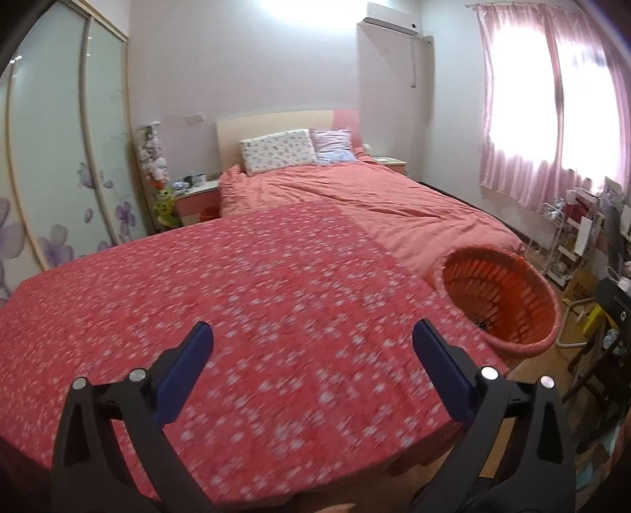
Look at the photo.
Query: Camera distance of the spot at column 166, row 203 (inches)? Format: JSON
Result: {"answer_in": 72.8}
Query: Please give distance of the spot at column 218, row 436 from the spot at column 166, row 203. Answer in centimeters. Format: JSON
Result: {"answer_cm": 219.7}
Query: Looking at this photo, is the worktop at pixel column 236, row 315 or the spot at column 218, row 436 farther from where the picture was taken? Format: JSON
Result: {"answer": "worktop at pixel column 236, row 315"}
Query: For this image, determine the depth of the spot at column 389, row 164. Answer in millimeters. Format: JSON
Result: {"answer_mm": 2319}
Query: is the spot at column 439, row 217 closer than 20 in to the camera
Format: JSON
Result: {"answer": false}
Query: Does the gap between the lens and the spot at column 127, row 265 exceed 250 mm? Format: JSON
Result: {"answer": true}
